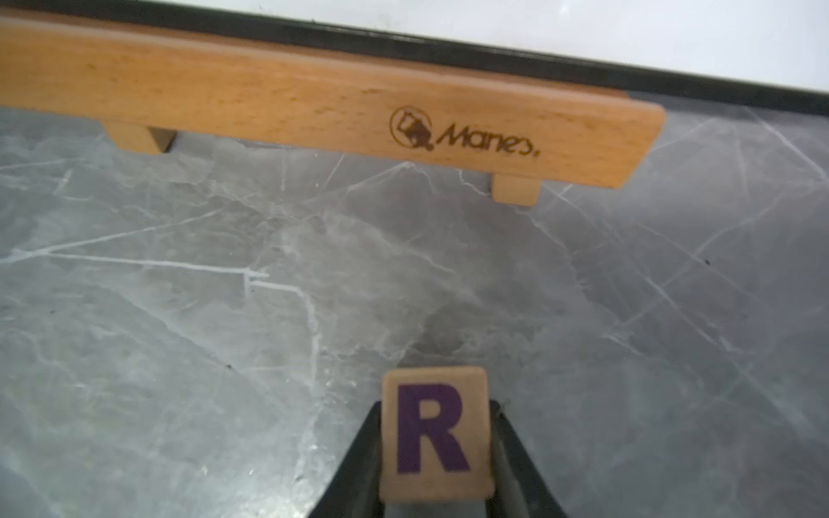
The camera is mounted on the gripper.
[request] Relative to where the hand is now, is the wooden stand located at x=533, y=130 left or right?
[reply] right
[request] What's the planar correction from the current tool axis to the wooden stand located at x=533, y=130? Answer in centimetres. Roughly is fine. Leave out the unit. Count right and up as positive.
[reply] 2, 8
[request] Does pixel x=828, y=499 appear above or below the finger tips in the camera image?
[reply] below
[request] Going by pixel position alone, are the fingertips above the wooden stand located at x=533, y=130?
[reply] no
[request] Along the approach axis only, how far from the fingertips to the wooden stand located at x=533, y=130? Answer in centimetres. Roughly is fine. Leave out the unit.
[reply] 1
